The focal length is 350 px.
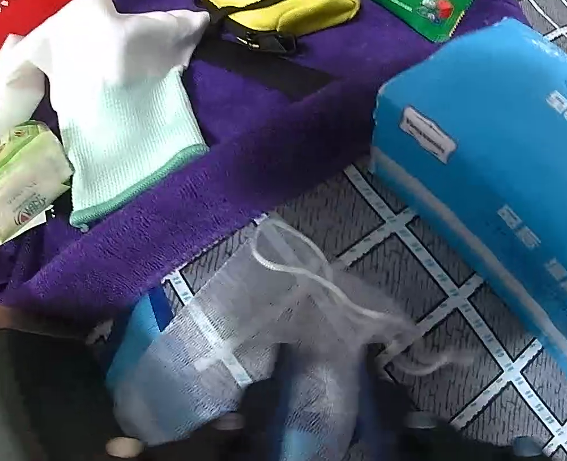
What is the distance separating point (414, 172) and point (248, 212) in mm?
64

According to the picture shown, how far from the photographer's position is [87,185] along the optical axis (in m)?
0.138

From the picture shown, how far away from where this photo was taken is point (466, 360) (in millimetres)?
112

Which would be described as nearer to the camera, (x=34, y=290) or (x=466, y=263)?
(x=34, y=290)

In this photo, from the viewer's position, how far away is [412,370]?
4.49 inches

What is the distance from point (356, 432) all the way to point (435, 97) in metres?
0.116

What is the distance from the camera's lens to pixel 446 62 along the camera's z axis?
3.65 inches

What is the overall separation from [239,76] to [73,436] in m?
0.173

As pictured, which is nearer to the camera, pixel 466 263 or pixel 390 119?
pixel 390 119

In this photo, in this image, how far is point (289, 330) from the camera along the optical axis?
125mm

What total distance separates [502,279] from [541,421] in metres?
0.064

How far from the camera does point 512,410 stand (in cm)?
10.0

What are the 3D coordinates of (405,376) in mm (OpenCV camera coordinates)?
(44, 53, 114)

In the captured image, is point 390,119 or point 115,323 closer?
point 390,119

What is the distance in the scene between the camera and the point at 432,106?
89mm

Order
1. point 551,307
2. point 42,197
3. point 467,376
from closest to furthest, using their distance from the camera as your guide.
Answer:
1. point 551,307
2. point 467,376
3. point 42,197

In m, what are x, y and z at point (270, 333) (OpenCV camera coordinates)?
(-0.005, 0.038, 0.125)

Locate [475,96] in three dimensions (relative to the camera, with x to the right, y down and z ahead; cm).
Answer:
(5.5, -4.1, 8.7)

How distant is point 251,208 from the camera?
135 millimetres

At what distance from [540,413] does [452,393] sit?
0.043m

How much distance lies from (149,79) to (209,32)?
5.0 cm

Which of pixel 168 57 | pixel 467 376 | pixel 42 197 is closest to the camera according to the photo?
pixel 467 376

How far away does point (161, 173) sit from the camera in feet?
0.459
